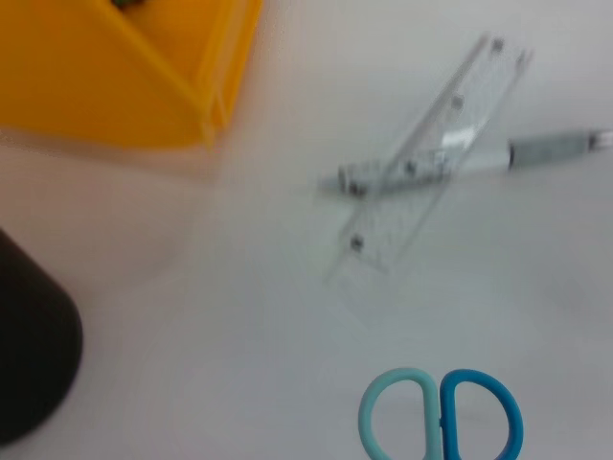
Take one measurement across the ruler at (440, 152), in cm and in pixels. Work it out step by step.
Physical size ≈ 3.0 cm
Edges: (411, 133), (459, 165)
Apparent size = √((459 - 411)² + (165 - 133)²) = 58 px
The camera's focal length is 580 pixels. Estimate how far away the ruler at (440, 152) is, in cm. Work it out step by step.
Depth = focal length × physical size / apparent size = 580 × 3.0 / 58 = 30.0 cm
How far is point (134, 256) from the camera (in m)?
0.277
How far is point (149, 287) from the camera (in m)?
0.271
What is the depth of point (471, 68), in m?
0.321
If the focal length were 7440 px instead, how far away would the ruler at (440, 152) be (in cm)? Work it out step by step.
Depth = focal length × physical size / apparent size = 7440 × 3.0 / 58 = 384.8 cm
